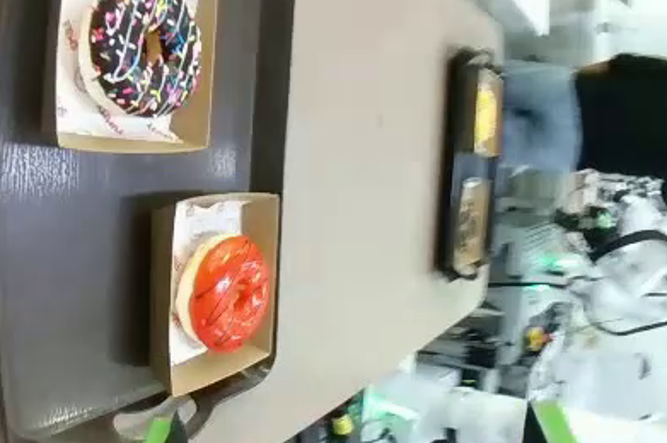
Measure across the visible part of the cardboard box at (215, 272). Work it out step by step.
Real size ≈ 14.6 cm
Edges: (215, 195), (215, 382)
Size in the image = 382 - 195 = 187 px
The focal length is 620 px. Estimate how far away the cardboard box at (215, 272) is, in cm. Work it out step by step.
Depth = focal length * real size / size in the image = 620 * 14.6 / 187 = 48.4 cm
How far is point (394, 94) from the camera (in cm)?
79.1
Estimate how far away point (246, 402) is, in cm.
56.8
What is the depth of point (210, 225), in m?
0.46
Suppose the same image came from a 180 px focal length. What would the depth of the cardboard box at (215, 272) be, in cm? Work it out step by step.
Depth = focal length * real size / size in the image = 180 * 14.6 / 187 = 14.1 cm
